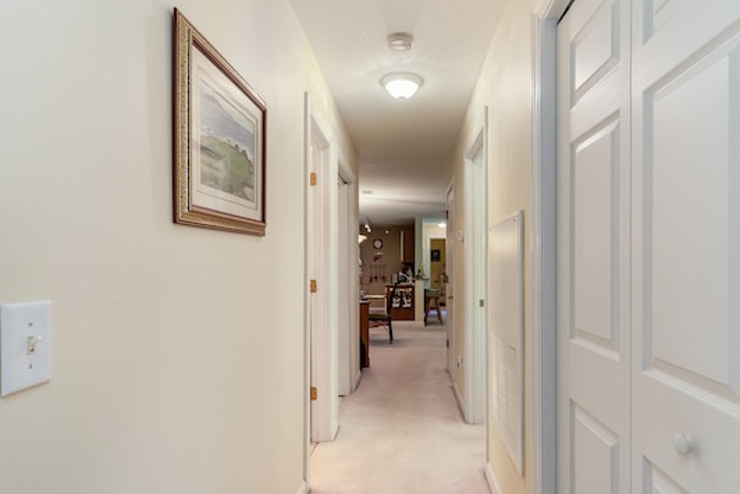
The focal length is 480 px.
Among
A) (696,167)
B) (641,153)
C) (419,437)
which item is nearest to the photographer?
(696,167)

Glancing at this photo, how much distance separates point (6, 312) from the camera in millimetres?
656

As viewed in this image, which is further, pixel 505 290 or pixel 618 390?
pixel 505 290

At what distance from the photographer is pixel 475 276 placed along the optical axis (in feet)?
11.7

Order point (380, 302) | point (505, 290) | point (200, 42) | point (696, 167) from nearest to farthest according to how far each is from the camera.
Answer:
point (696, 167) → point (200, 42) → point (505, 290) → point (380, 302)

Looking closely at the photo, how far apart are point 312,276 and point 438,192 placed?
443 cm

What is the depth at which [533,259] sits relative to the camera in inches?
61.7

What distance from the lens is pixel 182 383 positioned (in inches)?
45.1

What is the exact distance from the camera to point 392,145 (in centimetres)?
460

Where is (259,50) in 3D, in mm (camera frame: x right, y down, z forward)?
(-390, -696, 1744)

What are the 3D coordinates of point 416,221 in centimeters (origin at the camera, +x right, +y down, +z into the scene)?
(106, -56, 1069)

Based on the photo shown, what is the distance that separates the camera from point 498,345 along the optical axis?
2.25 m

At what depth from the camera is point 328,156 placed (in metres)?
3.25

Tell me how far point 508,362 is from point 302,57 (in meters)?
1.75

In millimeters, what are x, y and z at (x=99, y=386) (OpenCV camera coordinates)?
(-469, 243, 845)

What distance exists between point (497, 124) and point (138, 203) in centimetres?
182

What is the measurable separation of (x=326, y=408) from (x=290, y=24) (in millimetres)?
2302

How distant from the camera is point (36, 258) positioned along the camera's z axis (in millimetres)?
713

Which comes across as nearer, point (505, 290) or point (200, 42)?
point (200, 42)

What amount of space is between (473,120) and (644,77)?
2.28m

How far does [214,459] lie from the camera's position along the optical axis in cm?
131

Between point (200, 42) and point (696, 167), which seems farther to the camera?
point (200, 42)

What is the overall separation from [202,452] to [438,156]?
422cm
